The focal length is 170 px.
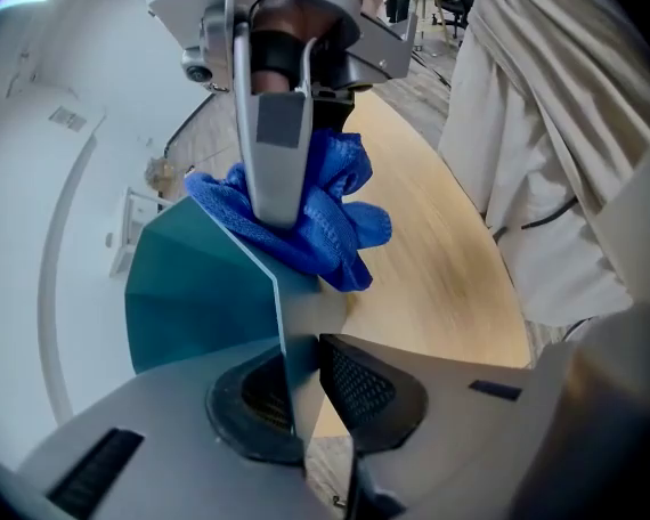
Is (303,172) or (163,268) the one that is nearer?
(303,172)

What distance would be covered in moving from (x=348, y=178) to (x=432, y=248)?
0.956 ft

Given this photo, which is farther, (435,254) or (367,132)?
(367,132)

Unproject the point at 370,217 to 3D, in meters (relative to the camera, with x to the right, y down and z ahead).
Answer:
(0.032, -0.030, 0.119)

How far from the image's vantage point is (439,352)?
0.29 meters

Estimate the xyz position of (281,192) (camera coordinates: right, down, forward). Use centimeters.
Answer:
(-2.3, -3.6, 8.5)

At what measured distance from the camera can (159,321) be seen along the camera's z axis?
0.465 feet

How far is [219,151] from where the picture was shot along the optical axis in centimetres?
168.7

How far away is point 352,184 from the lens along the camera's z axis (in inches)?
4.71

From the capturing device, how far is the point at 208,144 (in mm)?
1799

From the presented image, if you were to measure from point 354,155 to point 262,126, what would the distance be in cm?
5.5

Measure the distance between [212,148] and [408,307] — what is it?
2672 millimetres

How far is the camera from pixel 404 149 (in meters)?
0.35

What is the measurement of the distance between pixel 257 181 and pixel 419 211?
0.35 metres

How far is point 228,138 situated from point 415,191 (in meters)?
2.36

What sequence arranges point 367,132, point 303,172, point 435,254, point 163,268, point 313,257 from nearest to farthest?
point 303,172
point 313,257
point 163,268
point 435,254
point 367,132

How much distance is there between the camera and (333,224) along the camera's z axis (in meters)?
0.10

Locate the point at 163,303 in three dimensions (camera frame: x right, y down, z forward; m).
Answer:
(-0.179, 0.052, 0.145)

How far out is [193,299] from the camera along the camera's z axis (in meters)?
0.17

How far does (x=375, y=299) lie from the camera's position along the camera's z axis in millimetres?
343

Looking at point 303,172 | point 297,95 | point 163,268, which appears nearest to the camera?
point 297,95

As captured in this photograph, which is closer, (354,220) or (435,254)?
(354,220)

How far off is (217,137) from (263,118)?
2727 mm
